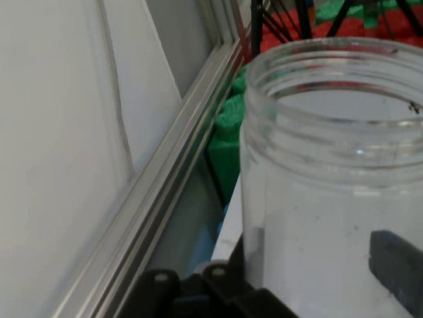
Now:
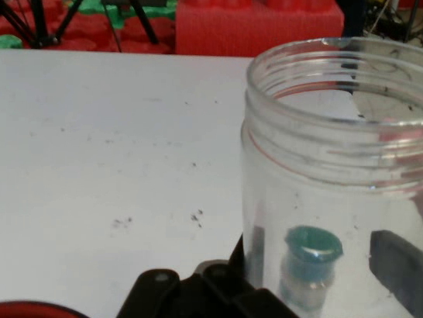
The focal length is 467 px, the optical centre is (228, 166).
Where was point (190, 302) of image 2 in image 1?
moved
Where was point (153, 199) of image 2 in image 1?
out of view
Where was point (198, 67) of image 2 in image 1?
out of view
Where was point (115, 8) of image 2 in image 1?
[361, 7]
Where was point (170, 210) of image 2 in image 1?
out of view
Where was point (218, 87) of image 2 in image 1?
out of view
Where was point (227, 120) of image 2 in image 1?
out of view
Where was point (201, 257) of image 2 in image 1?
out of view
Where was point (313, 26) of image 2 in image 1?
out of view
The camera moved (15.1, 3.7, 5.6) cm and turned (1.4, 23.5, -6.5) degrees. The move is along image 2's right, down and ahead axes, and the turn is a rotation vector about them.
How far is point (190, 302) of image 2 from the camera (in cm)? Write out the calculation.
Match in image 1: it moved, so can't triangulate
Depth ≈ 14.0 cm
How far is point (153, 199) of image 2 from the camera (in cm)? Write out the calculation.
Match in image 1: out of view, so can't triangulate
Depth ≈ 47.9 cm
